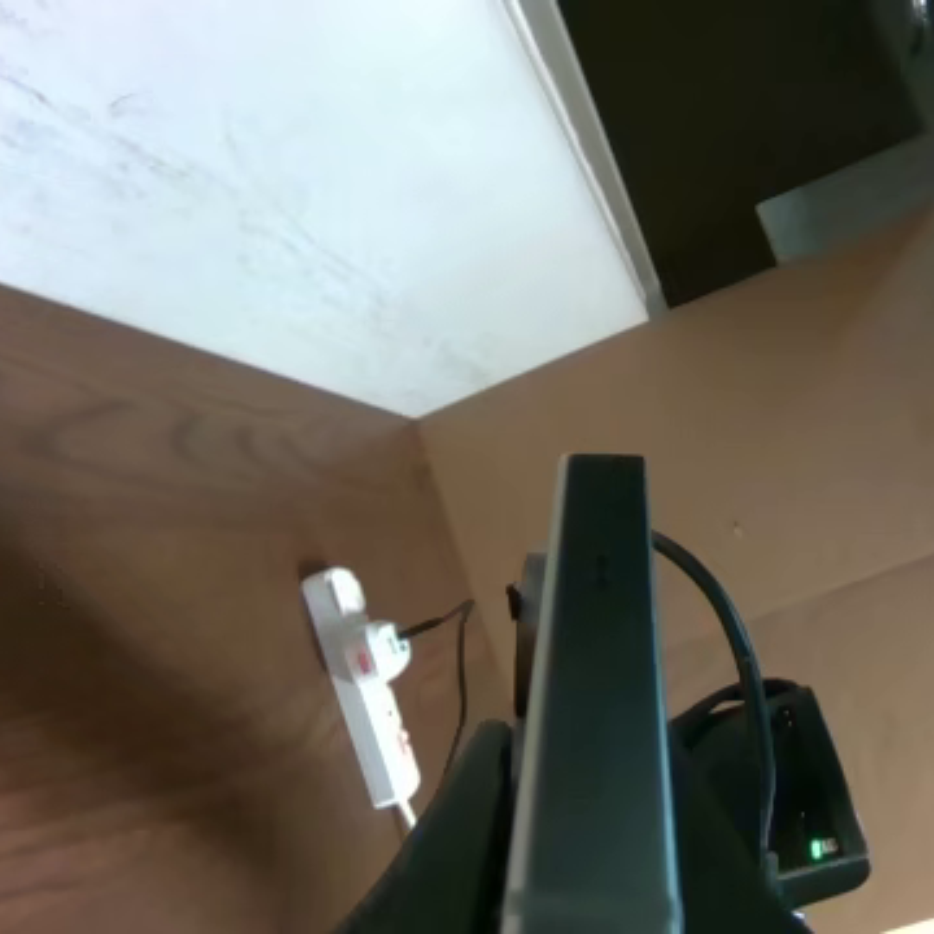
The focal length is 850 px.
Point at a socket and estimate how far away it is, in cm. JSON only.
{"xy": [369, 688], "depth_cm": 72.7}
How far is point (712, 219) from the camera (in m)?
1.061
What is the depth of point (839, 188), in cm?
106.2
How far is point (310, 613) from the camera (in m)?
0.732
